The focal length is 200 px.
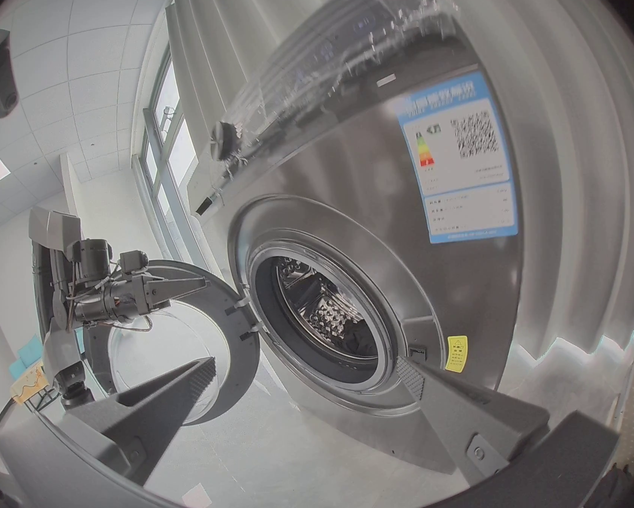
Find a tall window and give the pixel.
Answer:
[171, 141]

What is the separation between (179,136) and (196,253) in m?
1.410

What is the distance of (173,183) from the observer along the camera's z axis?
2072mm

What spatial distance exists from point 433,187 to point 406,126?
4.8cm

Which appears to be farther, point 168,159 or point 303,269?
point 168,159

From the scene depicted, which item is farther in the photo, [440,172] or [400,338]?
[400,338]

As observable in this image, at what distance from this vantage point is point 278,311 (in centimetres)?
46.3

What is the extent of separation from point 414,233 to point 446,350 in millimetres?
131

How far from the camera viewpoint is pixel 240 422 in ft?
1.923

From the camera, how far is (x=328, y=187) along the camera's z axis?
0.602 ft

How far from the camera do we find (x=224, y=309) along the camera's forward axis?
1.383 ft

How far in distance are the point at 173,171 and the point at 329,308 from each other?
265.5 cm

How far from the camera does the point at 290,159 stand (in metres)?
0.194

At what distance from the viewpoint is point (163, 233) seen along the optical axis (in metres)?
2.887

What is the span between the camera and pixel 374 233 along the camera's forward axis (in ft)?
0.577

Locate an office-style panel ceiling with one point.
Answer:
(42, 68)

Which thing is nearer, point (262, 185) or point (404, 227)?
point (404, 227)

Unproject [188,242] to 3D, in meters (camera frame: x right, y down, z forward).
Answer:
(-1.644, -0.153, 2.202)

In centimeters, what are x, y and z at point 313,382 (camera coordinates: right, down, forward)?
(-0.4, 32.3, 43.5)
